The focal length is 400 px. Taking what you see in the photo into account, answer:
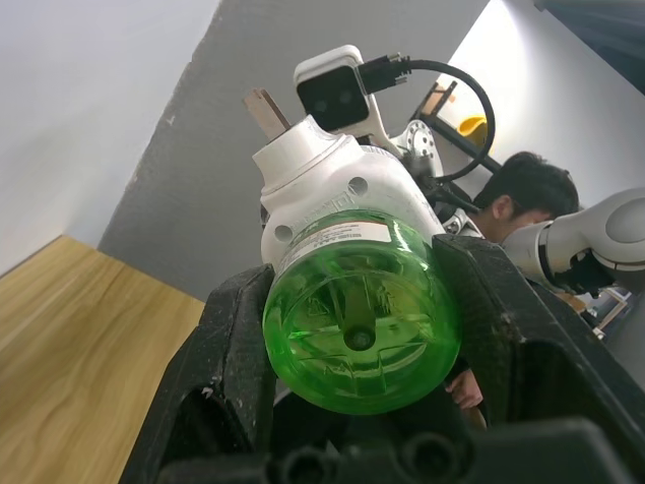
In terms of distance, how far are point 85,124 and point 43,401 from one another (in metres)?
0.223

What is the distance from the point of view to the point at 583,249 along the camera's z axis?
1.019ft

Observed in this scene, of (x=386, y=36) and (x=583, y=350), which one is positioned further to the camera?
(x=386, y=36)

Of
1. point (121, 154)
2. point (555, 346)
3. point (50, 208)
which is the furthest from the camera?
point (121, 154)

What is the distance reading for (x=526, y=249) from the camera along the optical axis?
0.350m

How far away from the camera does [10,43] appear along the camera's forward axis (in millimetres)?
210

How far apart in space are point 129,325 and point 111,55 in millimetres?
241

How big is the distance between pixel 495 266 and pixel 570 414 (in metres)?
0.028

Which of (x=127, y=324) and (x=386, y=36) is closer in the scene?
(x=127, y=324)

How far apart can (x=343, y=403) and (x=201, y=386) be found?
41mm

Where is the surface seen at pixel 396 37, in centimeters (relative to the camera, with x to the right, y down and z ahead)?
(10.1, -27.8, 53.2)

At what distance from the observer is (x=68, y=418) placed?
0.932 ft

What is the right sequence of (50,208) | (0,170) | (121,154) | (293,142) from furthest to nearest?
(121,154) > (50,208) > (0,170) > (293,142)

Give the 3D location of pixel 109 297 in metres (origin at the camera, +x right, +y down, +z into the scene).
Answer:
(-0.213, 0.055, 0.394)

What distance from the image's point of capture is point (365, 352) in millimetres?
89

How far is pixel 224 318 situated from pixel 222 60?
0.523 meters

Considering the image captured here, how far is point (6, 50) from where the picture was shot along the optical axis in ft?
0.690

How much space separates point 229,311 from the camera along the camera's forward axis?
0.079 metres

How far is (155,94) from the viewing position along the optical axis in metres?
0.469

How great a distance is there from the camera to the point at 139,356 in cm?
36.1

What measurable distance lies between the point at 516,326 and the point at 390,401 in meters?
0.039

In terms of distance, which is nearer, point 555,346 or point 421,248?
point 555,346

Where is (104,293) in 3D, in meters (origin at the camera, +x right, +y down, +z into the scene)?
(-0.219, 0.051, 0.395)
